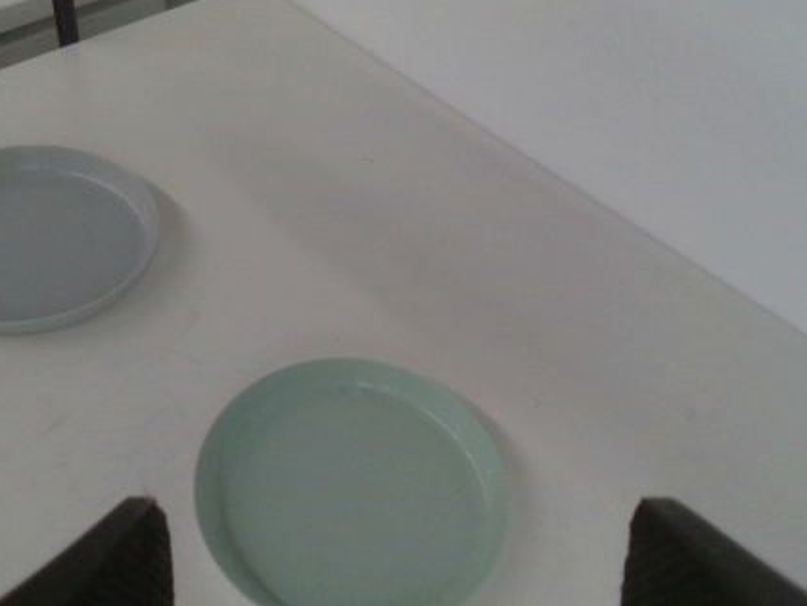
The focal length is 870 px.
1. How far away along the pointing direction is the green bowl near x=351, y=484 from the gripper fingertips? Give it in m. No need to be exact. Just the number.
0.36
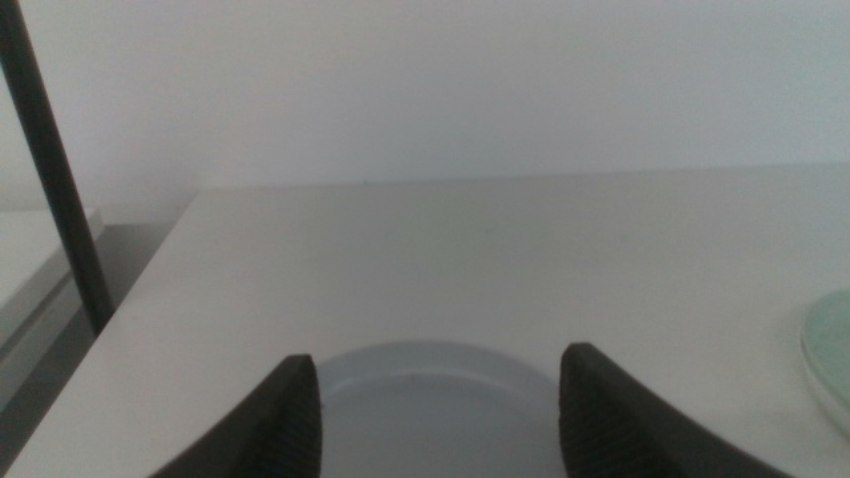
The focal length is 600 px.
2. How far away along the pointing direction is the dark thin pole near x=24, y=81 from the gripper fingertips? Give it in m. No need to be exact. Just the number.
0.27
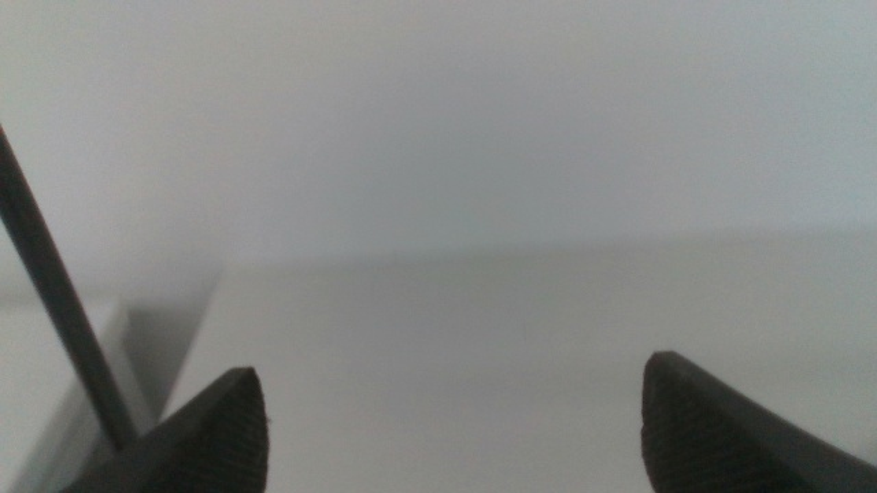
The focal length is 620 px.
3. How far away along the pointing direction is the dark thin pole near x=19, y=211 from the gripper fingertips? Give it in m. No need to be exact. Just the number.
0.22
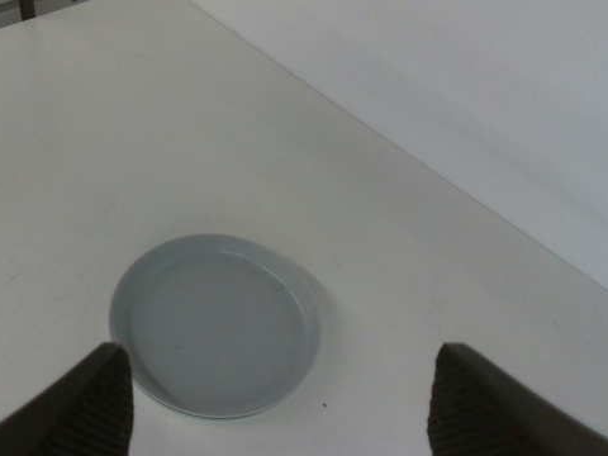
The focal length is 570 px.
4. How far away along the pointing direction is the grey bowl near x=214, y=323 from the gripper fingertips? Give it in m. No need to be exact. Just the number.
0.36
